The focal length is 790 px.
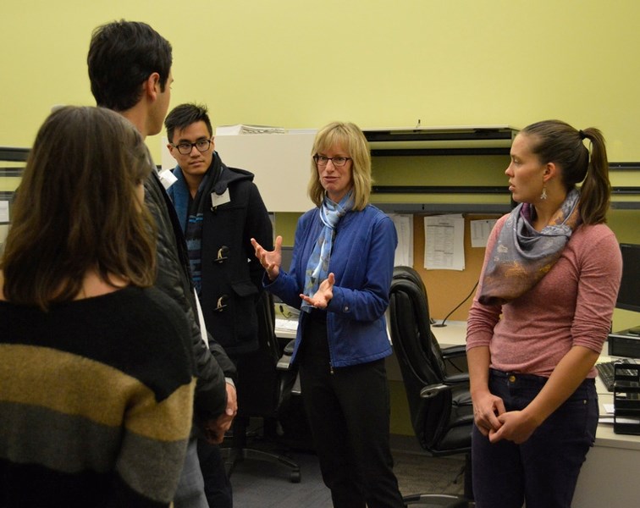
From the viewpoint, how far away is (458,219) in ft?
12.7

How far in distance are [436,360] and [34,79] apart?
3.27 metres

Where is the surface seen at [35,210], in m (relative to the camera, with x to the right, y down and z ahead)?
(-0.38, -0.06, 1.05)

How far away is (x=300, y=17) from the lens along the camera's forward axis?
4117 millimetres

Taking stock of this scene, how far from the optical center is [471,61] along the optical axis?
3785 mm

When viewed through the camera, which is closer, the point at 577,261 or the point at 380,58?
the point at 577,261

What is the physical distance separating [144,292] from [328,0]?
129 inches

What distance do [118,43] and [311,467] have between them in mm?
2657

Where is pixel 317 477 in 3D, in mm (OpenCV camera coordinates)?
(-14, 1025, 3641)

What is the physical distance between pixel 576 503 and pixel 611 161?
193cm

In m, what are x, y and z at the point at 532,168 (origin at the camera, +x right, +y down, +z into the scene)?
(0.51, -0.20, 1.88)

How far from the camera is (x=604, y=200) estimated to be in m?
1.84

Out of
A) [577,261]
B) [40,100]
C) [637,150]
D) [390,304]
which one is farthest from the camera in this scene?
[40,100]

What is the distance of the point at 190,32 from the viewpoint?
14.3 ft

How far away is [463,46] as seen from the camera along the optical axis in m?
3.80

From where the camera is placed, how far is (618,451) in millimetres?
2109

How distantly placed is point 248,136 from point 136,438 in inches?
115

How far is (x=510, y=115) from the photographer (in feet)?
12.3

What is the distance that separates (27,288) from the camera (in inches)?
41.2

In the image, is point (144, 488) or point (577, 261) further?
point (577, 261)

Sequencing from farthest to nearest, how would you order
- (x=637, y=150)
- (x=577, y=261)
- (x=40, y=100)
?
(x=40, y=100) > (x=637, y=150) > (x=577, y=261)

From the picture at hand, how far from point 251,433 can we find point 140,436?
291cm

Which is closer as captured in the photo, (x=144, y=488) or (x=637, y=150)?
(x=144, y=488)
